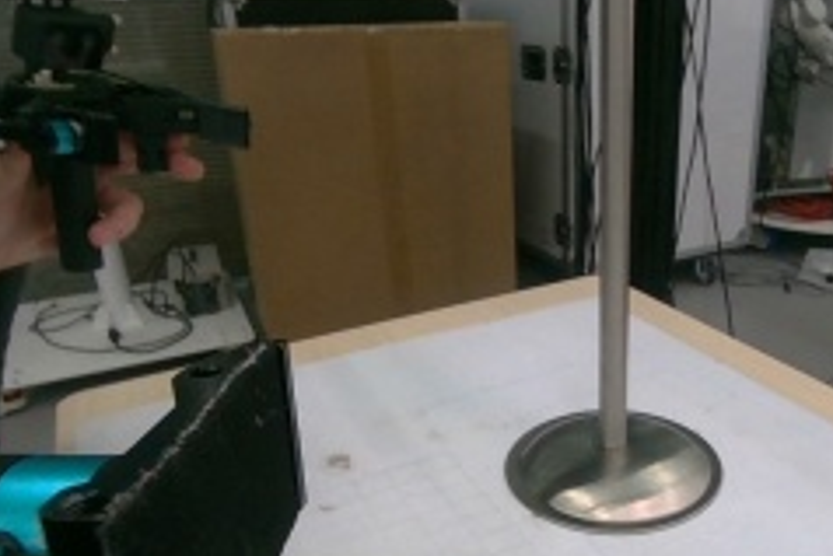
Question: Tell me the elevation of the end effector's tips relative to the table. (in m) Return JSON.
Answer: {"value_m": 0.241}

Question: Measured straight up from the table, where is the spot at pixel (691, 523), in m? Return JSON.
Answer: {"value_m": 0.000}

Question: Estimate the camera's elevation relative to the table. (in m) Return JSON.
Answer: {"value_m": 0.294}

